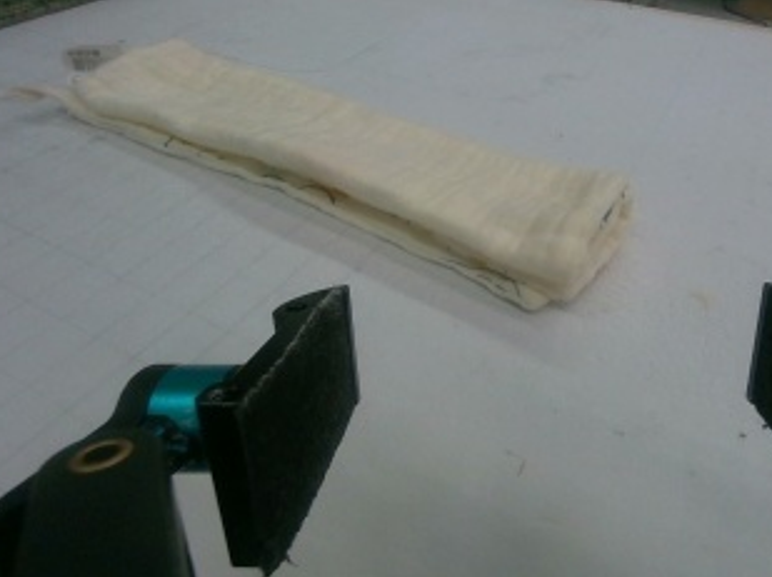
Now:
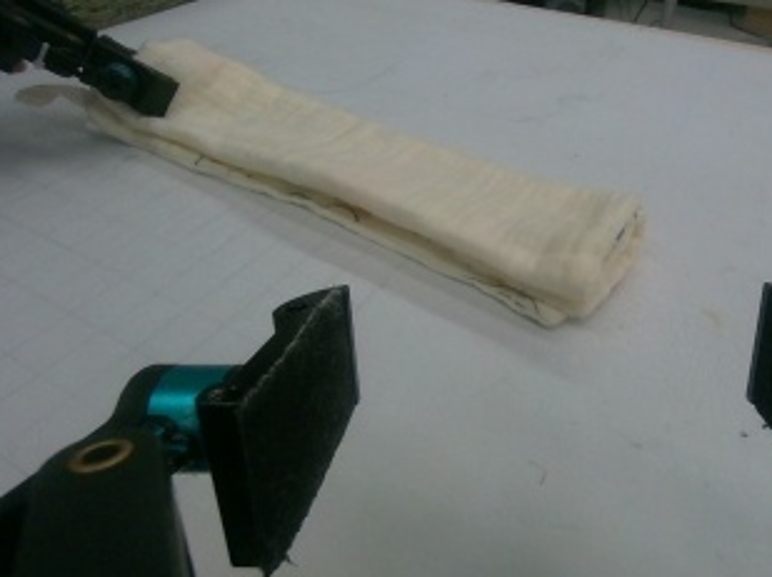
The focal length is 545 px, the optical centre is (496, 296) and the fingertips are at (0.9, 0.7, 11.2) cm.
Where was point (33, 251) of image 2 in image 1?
out of view
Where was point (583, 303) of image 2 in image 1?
[567, 286]
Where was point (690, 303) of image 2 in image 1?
[678, 285]
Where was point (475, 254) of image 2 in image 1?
[455, 236]
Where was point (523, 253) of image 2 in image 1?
[506, 235]
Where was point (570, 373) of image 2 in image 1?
[552, 358]
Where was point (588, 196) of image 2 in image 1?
[574, 175]
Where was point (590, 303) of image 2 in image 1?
[575, 286]
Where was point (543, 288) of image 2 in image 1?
[525, 271]
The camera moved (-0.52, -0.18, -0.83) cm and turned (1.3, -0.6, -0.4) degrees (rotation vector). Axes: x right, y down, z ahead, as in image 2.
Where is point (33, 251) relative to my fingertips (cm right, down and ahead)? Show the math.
In image 1: out of view, so can't triangulate
Depth ~ 24.1 cm
Right of the camera ~ -20.7 cm
Down from the camera ~ -2.0 cm
Offset = (right, down, depth) - fingertips = (-20.7, -2.0, 24.1) - (0.9, 0.7, 11.2) = (-21.6, -2.7, 12.9) cm
Between the fingers? no
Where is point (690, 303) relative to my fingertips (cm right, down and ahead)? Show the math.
In image 1: (678, 285)
Lens distortion: small
Without the rotation = (678, 285) rotated by (-1.3, 0.6, 0.4) degrees = (684, 299)
Shift in x = 684 - 690 = -6 px, too small to triangulate
Depth ~ 22.1 cm
Right of the camera = (x - centre x) * depth / focal length = (690 - 496) * 22.1 / 545 = 7.9 cm
Down from the camera = (y - centre y) * depth / focal length = (303 - 296) * 22.1 / 545 = 0.3 cm
Offset = (right, down, depth) - fingertips = (7.9, 0.3, 22.1) - (0.9, 0.7, 11.2) = (7.0, -0.4, 10.9) cm
Between the fingers? no
